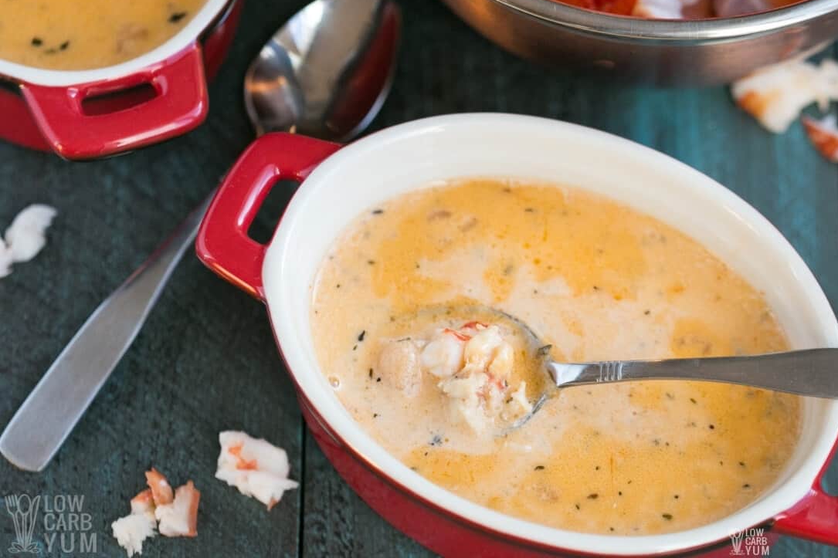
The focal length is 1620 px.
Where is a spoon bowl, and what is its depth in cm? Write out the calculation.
Position in the image: (326, 66)
Endpoints: (258, 133), (393, 1)
Span in pixels = √((393 − 258)² + (133 − 1)²) = 189 px
Actual span ≈ 6.5 cm
Depth = focal length × actual span ÷ span in pixels = 1620 × 6.5 ÷ 189 = 55.7 cm
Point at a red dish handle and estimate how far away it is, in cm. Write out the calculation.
Position in the image: (126, 122)
Endpoints: (39, 127), (204, 89)
Span in pixels = √((204 − 39)² + (127 − 89)²) = 169 px
Actual span ≈ 5.1 cm
Depth = focal length × actual span ÷ span in pixels = 1620 × 5.1 ÷ 169 = 48.9 cm
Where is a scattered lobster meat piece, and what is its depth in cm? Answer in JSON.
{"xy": [792, 90], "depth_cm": 57.5}
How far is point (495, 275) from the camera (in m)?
0.499
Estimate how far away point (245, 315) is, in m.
0.537
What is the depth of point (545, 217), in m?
0.506
